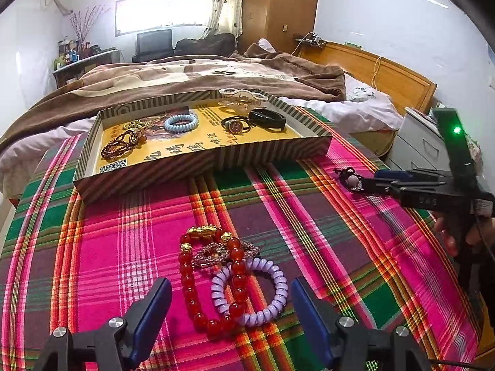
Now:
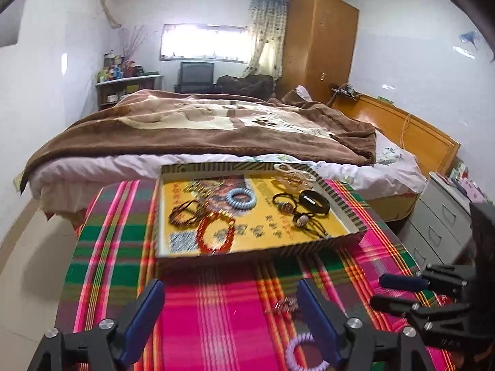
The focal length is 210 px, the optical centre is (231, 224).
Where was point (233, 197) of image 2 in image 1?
[173, 123]
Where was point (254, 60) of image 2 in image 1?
[212, 20]
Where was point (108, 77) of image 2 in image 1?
[64, 63]
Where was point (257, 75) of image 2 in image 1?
[217, 35]
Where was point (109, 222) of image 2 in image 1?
[48, 174]
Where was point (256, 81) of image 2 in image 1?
[215, 40]
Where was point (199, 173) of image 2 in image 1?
[139, 112]
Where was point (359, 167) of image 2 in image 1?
[327, 103]
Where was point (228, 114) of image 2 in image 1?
[184, 69]
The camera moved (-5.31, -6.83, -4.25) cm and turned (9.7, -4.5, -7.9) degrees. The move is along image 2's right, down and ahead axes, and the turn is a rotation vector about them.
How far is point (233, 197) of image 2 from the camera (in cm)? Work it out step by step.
In image 1: (173, 123)
Lens distortion: too large to triangulate
Depth ≈ 37.3 cm
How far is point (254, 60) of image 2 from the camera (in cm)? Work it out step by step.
In image 1: (212, 20)
Lens distortion: too large to triangulate
Depth ≈ 205.0 cm
